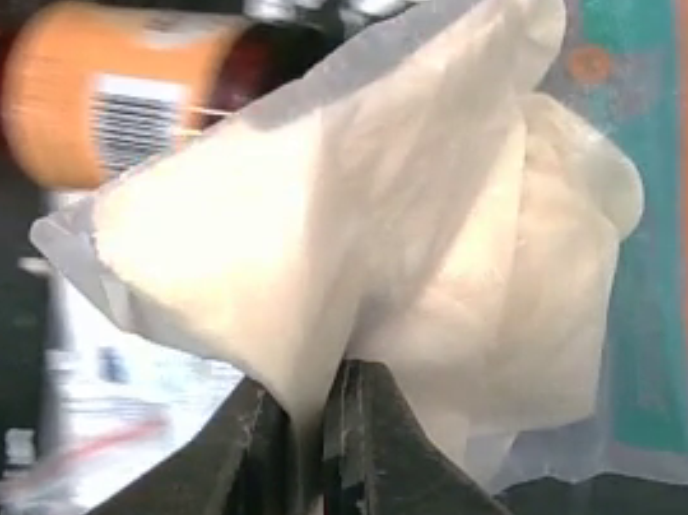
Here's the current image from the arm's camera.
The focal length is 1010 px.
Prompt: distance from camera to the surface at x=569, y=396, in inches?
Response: 6.1

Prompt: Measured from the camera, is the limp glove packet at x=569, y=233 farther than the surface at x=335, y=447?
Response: Yes.

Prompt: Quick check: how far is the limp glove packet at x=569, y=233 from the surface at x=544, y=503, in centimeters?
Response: 10.8

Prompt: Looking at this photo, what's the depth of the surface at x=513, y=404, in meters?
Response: 0.152

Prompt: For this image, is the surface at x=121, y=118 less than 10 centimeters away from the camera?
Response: No.

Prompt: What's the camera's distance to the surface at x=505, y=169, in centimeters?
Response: 14.0

